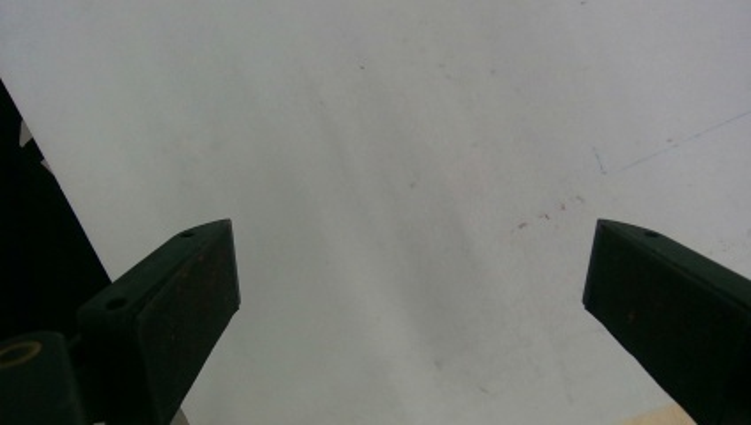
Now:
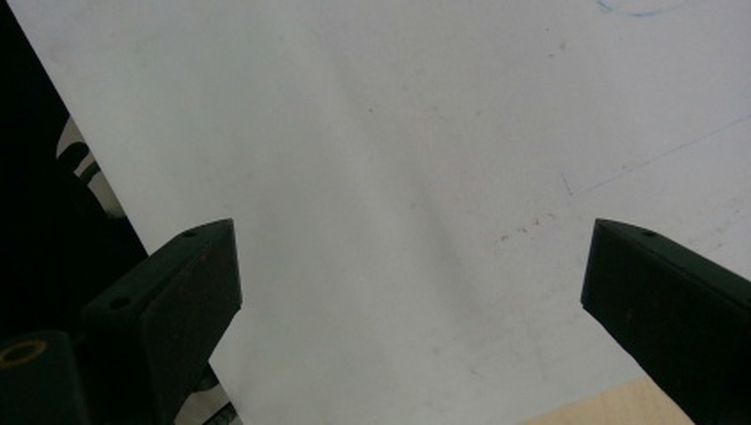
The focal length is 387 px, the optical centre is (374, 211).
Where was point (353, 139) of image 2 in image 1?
[341, 102]
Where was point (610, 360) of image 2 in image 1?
[649, 376]
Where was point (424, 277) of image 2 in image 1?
[424, 272]
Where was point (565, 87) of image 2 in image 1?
[599, 42]
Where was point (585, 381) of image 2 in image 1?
[618, 402]
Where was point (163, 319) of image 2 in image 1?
on the gripper
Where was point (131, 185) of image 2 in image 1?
[72, 156]
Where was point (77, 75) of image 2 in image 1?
[3, 19]
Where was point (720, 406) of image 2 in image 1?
on the gripper
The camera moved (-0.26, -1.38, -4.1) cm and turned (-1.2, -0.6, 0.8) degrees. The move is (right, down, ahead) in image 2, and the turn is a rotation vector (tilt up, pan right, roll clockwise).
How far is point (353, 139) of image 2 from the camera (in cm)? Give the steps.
In image 1: (341, 102)
Lens distortion: small
Without the rotation = (341, 102) rotated by (1.2, 0.6, -0.8) degrees = (343, 94)
Shift in y = 94 - 139 = -45 px
Pixels from centre = 94 - 211 = -117 px
Depth = (focal length · move down - pixels from centre · move ahead) / shift = (387 · (-1.38) - (-117) · (-4.1)) / (-45) = (-534.06 - 479.7) / (-45) = -1013.76 / (-45) = 22.5 cm
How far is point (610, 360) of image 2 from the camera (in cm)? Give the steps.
In image 1: (649, 376)
Lens distortion: small
Without the rotation = (649, 376) rotated by (1.2, 0.6, -0.8) degrees = (655, 364)
Shift in x = 655 - 610 = 45 px
Pixels from centre = 655 - 374 = 281 px
Depth = (focal length · move right - pixels from centre · move ahead) / shift = (387 · (-0.26) - 281 · (-4.1)) / 45 = (-100.62 - (-1152.1)) / 45 = 1051.48 / 45 = 23.4 cm
